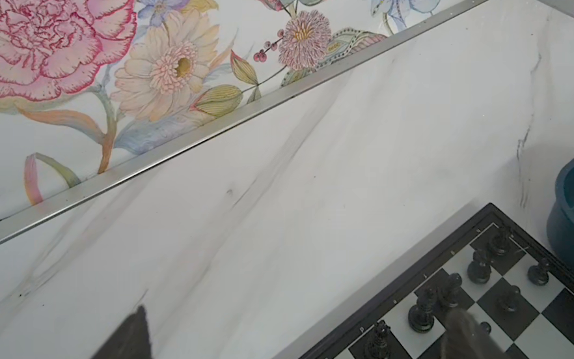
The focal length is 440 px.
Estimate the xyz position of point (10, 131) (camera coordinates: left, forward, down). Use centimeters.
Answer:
(27.5, 44.3, -4.7)

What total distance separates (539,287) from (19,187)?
1.683 feet

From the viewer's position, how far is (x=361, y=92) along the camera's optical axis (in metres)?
0.567

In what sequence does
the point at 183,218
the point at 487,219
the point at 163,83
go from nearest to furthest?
the point at 487,219 < the point at 183,218 < the point at 163,83

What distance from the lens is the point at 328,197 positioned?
1.553ft

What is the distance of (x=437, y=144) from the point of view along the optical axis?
50.9 centimetres

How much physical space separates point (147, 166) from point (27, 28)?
0.615 ft

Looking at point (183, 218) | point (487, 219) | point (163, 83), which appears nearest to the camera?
point (487, 219)

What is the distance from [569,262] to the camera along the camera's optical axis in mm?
391

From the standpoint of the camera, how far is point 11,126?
441 millimetres

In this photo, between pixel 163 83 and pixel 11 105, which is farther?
pixel 163 83

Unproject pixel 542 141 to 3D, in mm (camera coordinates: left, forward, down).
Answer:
(-299, 506, -44)

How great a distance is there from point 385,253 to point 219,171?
7.71 inches

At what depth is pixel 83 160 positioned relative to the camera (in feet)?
1.671

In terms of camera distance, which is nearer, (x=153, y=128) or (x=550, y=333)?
(x=550, y=333)

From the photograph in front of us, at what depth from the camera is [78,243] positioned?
45.4cm

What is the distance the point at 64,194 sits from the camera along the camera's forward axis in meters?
0.507

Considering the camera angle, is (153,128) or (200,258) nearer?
(200,258)

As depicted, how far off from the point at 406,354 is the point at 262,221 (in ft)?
0.571

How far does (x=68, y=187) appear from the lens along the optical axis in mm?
519

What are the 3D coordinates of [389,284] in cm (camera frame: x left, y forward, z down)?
(-8.7, 39.2, 7.9)

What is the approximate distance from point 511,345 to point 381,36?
446 mm

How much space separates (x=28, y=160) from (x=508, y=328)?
476 millimetres
